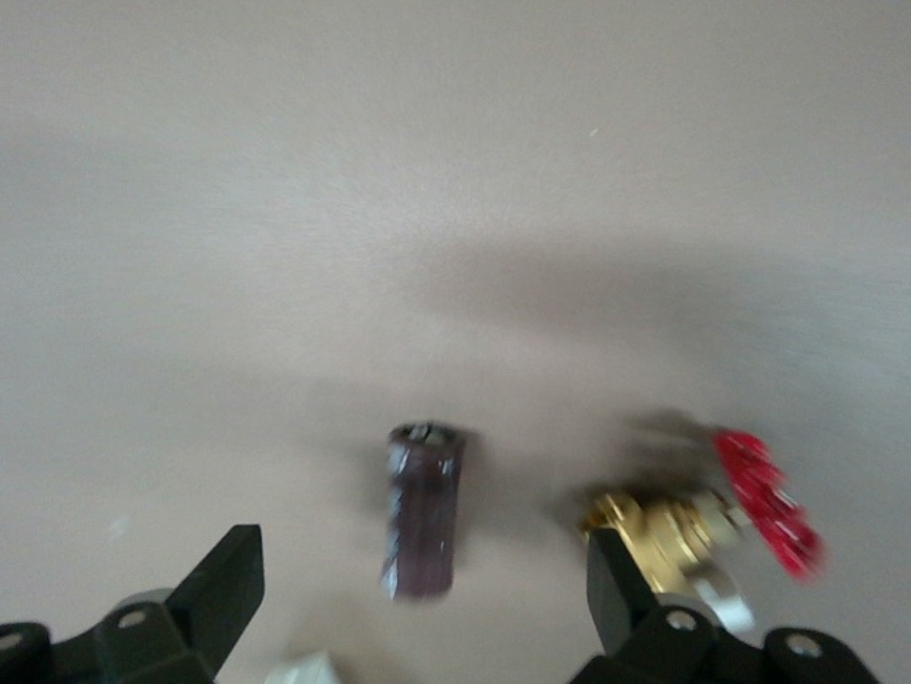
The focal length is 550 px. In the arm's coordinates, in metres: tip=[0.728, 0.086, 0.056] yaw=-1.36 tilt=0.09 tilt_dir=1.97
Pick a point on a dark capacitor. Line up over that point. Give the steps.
Dark capacitor: at (424, 510)
Going straight down, the gripper lands at: (442, 504)
Gap right in the image ≈ -0.006 m
Gap up in the image ≈ -0.002 m
Image right, in the arm's axes = (cos(yaw), sin(yaw)) = (cos(-1.36), sin(-1.36)) = (0.209, -0.978)
Image up, in the arm's axes = (-sin(yaw), cos(yaw)) = (0.978, 0.209)
Move = gap right · image right + gap up · image up = -0.006 · (0.209, -0.978) + (-0.002) · (0.978, 0.209) = (-0.003, 0.005) m
New position = tip + move = (0.728, 0.086) + (-0.003, 0.005) = (0.725, 0.091) m
Length of the move = √((-0.003)² + 0.005²) = 0.006 m
Lined up to begin with (within 0.02 m)? 0.006 < 0.02, so yes
